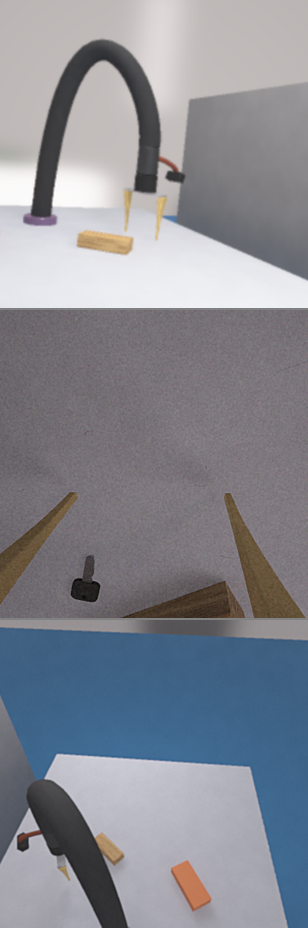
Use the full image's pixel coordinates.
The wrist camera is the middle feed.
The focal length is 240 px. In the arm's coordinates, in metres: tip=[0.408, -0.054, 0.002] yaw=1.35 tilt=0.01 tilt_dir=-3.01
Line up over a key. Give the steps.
Key: pixel (86, 584)
Where the gripper would land: (153, 487)
Error right in the image ≈ -0.061 m
Error up in the image ≈ -0.093 m
Image right, in the arm's axes = (cos(yaw), sin(yaw)) = (cos(1.35), sin(1.35)) = (0.219, 0.976)
Image up, in the arm's axes = (-sin(yaw), cos(yaw)) = (-0.976, 0.219)
Move = error right × image right + error up × image up = -0.061 × (0.219, 0.976) + (-0.093) × (-0.976, 0.219) = (0.077, -0.080) m
Goal = tip + move = (0.408, -0.054) + (0.077, -0.080) = (0.485, -0.134) m
Length of the move = √(0.077² + (-0.080)²) = 0.111 m
Lined up already (within 0.02 m)? 0.111 ≥ 0.02, so no
